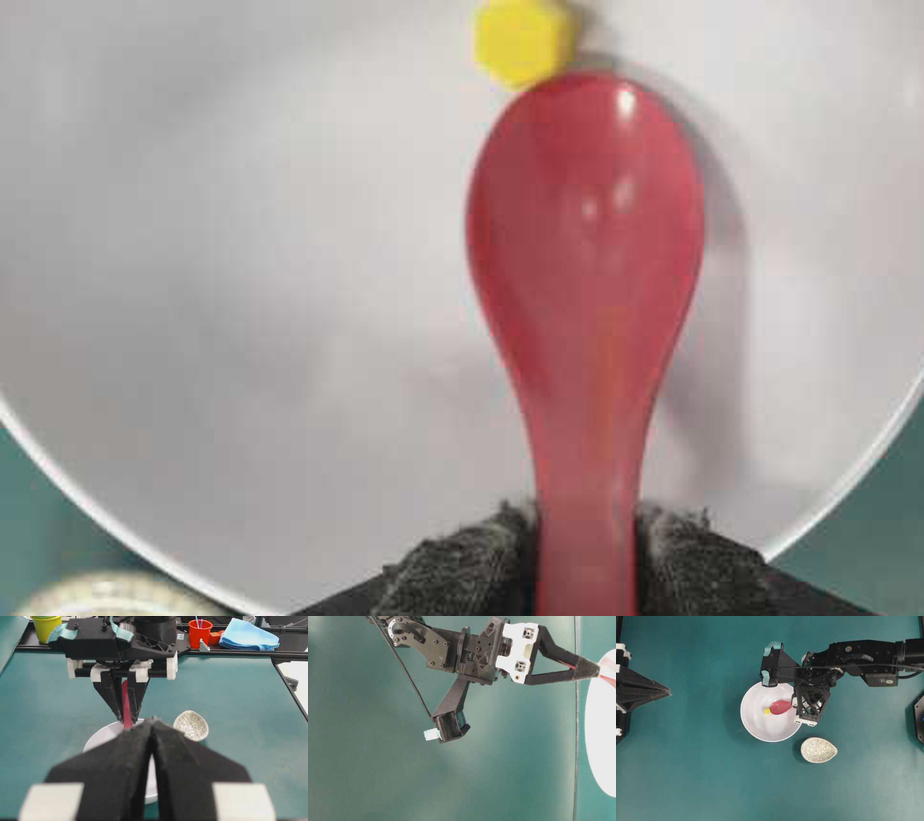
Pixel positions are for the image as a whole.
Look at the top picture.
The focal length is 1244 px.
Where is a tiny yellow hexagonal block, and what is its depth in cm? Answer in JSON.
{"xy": [522, 39], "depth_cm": 19.4}
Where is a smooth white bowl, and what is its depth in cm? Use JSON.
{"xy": [230, 343], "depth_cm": 19.8}
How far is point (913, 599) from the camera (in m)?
0.242
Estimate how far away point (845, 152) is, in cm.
18.0
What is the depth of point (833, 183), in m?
0.181
